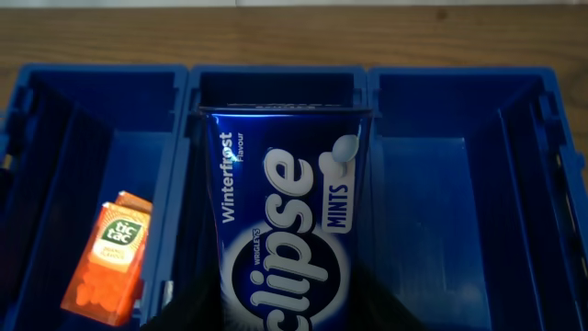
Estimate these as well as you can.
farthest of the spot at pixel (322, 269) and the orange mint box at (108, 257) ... The orange mint box at (108, 257).
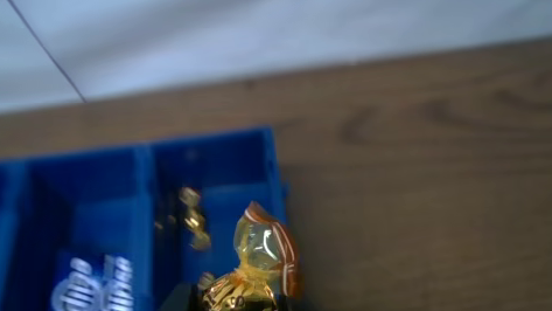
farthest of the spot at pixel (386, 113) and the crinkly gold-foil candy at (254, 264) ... The spot at pixel (386, 113).
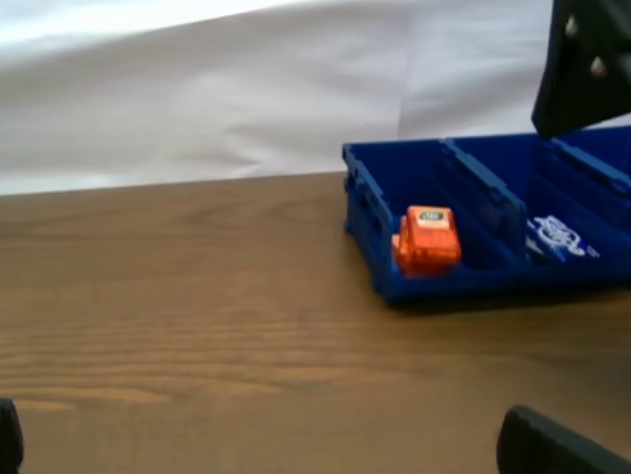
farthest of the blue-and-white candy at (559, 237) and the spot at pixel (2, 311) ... The blue-and-white candy at (559, 237).
